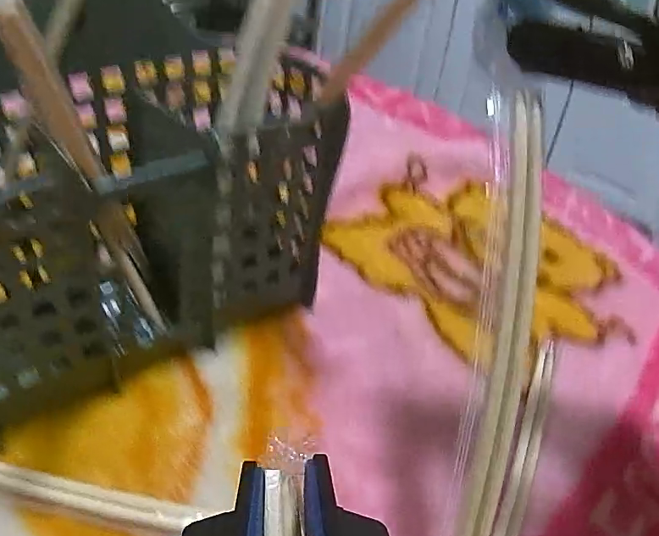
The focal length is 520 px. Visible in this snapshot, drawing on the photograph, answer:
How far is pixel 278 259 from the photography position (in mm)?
242

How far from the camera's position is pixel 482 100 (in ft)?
5.253

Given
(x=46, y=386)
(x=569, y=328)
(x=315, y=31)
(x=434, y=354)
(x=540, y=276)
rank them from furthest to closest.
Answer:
1. (x=315, y=31)
2. (x=540, y=276)
3. (x=569, y=328)
4. (x=434, y=354)
5. (x=46, y=386)

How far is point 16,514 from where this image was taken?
0.505 ft

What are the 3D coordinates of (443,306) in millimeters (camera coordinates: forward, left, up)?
(292, -65, -21)

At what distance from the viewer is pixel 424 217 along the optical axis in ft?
1.200

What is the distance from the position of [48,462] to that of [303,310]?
14.5cm

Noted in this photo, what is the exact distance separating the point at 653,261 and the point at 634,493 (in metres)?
0.262

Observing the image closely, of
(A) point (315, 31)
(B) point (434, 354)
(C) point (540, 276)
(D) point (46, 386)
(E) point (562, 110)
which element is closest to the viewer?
(D) point (46, 386)

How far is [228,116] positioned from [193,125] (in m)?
0.056

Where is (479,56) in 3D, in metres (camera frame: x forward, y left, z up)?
(1.516, -0.477, 0.678)

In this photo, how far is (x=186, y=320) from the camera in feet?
0.732

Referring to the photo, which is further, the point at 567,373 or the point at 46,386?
the point at 567,373

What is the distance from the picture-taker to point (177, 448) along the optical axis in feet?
0.633

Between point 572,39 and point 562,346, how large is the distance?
19.3 centimetres

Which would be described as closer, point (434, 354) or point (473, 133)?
point (434, 354)

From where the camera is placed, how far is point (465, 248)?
1.130ft

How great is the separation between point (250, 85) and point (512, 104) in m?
0.120

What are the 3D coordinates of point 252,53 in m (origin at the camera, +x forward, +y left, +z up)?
(0.226, 0.033, 0.100)

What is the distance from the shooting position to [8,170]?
7.18 inches

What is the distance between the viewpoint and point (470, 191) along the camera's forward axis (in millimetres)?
414

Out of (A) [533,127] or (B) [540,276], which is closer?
(A) [533,127]

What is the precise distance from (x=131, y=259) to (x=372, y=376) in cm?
12.1
